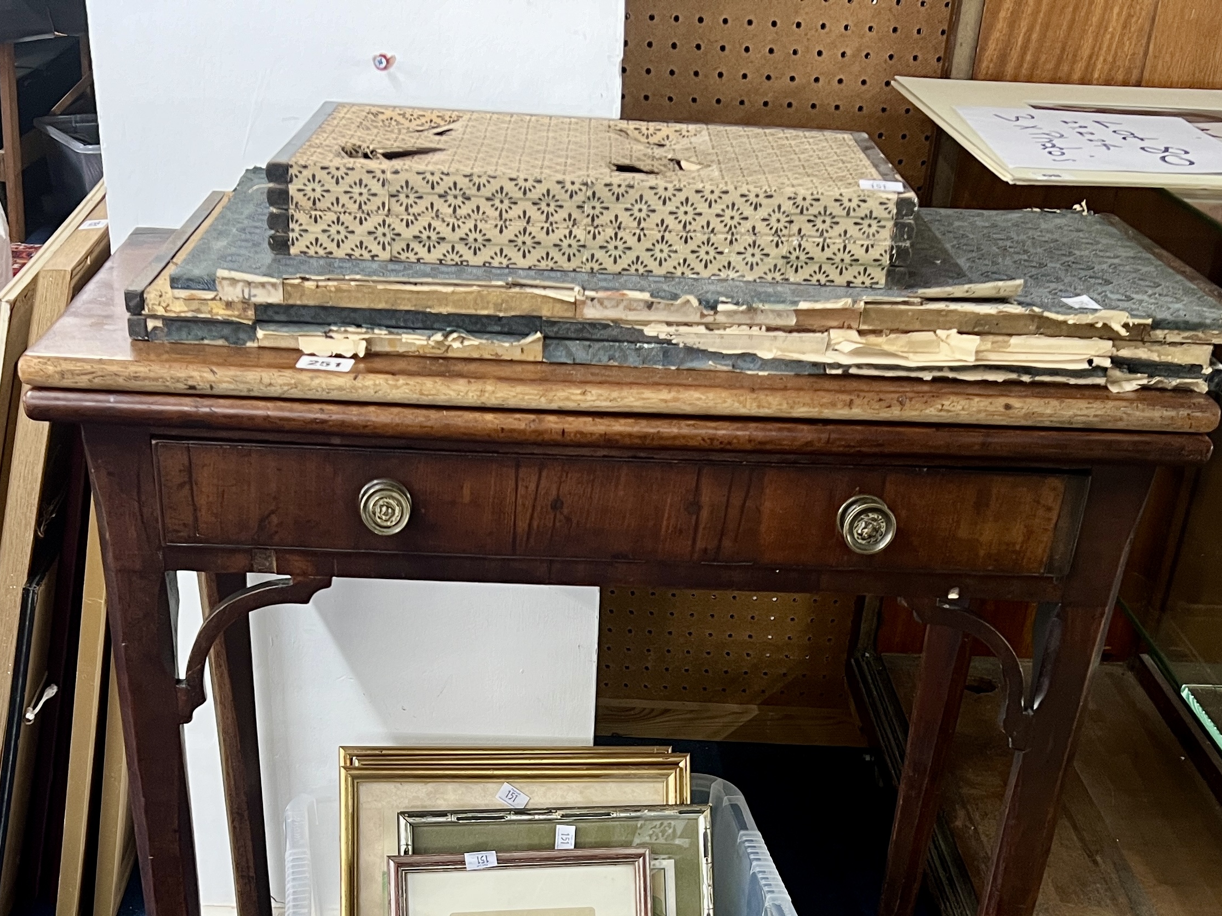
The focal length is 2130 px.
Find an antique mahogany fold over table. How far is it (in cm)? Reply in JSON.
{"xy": [601, 525], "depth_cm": 146.3}
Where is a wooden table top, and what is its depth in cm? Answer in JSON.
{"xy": [574, 389], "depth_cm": 139.9}
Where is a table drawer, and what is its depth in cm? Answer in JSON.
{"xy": [615, 511], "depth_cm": 145.8}
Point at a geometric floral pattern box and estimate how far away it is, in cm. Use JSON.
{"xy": [592, 193], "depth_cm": 142.7}
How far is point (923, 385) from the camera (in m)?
1.437
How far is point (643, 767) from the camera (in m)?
1.933
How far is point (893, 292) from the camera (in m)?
1.450
